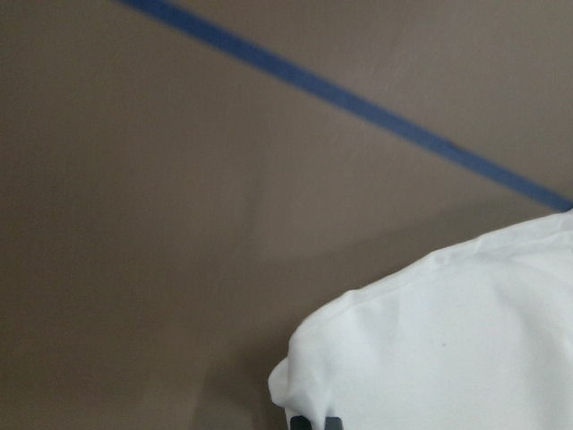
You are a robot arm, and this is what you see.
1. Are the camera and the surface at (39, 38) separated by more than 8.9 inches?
no
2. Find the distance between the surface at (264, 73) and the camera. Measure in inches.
8.2 inches
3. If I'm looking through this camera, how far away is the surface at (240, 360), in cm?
18.5 centimetres
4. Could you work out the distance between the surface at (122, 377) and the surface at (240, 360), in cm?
4.9 centimetres
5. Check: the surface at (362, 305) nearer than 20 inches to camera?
yes
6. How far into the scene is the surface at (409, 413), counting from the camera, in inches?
7.8 inches
